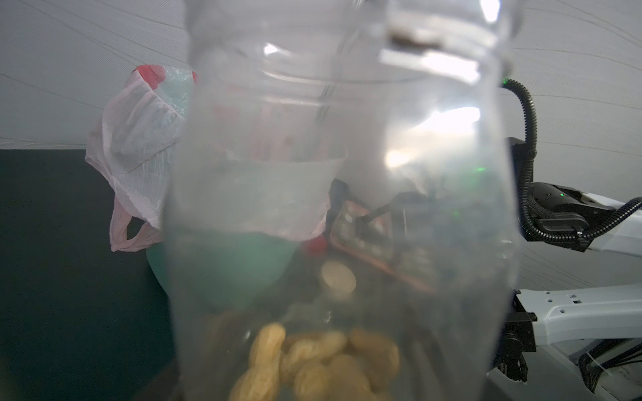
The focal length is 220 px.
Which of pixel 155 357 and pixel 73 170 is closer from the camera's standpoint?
pixel 155 357

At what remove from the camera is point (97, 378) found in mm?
233

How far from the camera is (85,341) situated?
0.821 feet

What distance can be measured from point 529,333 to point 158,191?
1.656 ft

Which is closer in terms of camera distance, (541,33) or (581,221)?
(581,221)

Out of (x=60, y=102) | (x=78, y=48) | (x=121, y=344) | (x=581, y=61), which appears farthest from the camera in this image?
(x=581, y=61)

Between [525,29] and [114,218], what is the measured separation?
0.875m

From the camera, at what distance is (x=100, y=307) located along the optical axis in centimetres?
27.9

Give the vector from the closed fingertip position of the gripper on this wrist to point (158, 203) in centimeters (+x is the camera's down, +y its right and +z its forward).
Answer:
(-4.3, -13.6, 9.6)

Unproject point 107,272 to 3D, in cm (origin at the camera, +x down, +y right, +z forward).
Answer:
(10.3, -29.2, 31.2)

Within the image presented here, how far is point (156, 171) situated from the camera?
0.189m

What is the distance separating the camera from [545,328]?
324 millimetres

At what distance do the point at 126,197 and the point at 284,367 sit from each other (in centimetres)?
19.4

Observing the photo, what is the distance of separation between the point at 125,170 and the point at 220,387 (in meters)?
0.191

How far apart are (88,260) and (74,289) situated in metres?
0.044

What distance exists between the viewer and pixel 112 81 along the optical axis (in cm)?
45.9

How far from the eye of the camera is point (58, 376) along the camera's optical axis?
0.224m

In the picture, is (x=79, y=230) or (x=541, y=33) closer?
(x=79, y=230)

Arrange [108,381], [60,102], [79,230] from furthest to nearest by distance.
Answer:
1. [60,102]
2. [79,230]
3. [108,381]

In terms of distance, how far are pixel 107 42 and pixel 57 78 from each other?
0.106m

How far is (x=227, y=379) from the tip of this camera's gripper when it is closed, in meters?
0.041

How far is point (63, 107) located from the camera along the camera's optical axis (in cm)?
43.3

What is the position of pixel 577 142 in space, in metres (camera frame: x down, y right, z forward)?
(-0.111, 0.609, 0.525)

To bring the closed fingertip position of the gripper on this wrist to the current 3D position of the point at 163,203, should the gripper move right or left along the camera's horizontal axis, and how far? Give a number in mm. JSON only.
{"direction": "left", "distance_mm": 133}

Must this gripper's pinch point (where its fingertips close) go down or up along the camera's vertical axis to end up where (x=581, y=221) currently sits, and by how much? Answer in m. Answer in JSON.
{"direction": "up", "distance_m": 0.022}

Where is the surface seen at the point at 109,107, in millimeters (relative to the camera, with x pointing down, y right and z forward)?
(-73, -188, 203)

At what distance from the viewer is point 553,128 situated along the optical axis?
0.541 m
